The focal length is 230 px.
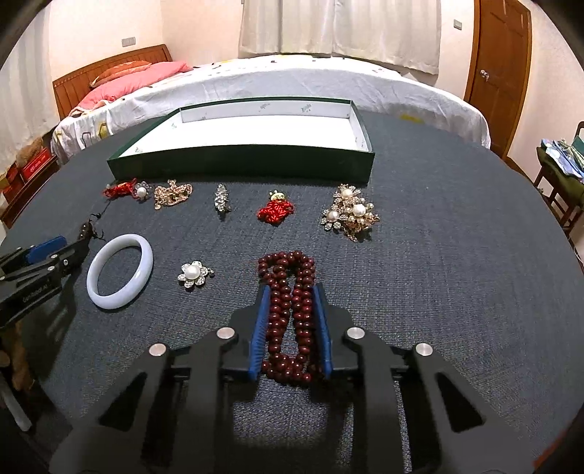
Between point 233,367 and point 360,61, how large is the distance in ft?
5.903

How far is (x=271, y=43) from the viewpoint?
1.367 m

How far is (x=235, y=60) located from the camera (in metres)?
1.340

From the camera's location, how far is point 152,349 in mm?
62

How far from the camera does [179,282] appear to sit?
0.137 meters

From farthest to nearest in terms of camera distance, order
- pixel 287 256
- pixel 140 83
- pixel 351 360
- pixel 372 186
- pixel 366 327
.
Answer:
pixel 140 83, pixel 372 186, pixel 287 256, pixel 366 327, pixel 351 360

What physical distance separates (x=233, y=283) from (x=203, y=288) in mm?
20

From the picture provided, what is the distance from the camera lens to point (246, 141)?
0.919ft

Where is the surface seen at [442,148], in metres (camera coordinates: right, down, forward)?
(0.267, -0.154, 0.311)

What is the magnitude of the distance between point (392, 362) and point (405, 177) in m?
0.214

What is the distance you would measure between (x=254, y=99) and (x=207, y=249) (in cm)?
31.0

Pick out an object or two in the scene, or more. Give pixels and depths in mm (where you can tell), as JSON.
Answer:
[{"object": "dark red bead bracelet", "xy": [288, 292]}, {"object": "pearl flower brooch", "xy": [193, 275], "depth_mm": 135}, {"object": "pearl cluster brooch", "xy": [350, 213], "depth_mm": 161}, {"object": "gold chain", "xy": [172, 193]}, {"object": "crystal brooch", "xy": [222, 197], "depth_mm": 181}, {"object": "red tassel charm", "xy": [276, 210], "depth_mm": 171}]

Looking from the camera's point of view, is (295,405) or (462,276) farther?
(462,276)

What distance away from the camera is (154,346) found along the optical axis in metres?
0.064

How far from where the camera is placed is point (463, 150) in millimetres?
319

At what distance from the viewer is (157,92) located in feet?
1.788

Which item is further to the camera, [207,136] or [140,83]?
[140,83]

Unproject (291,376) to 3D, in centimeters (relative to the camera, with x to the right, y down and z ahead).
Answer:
(0.0, 7.0, 9.5)
